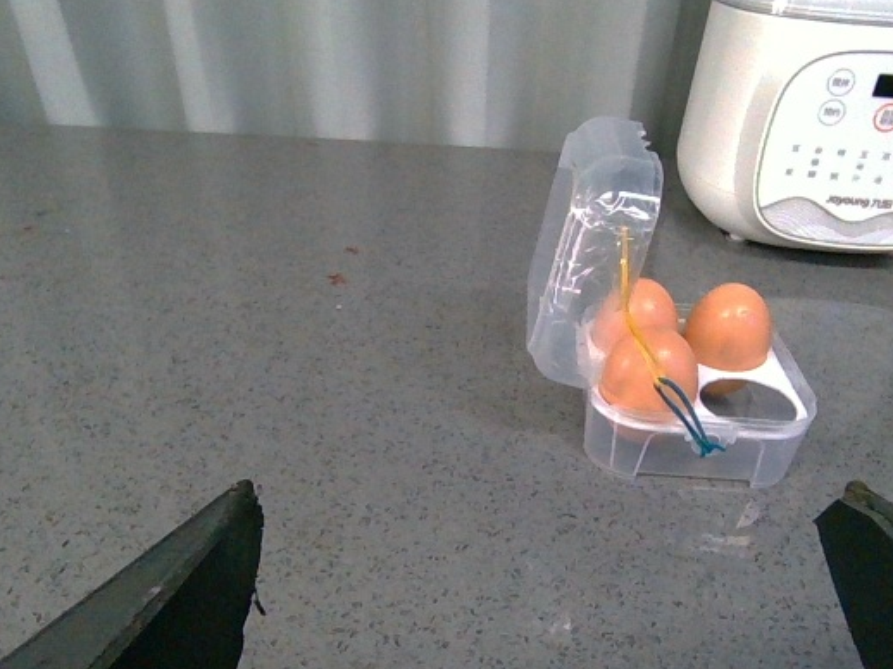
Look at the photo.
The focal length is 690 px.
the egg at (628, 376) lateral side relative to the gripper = right
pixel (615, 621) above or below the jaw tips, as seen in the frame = below
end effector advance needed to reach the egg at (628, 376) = 7 in
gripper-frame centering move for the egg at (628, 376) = right by 2 in, down by 3 in
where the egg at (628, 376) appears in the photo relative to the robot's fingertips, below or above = above
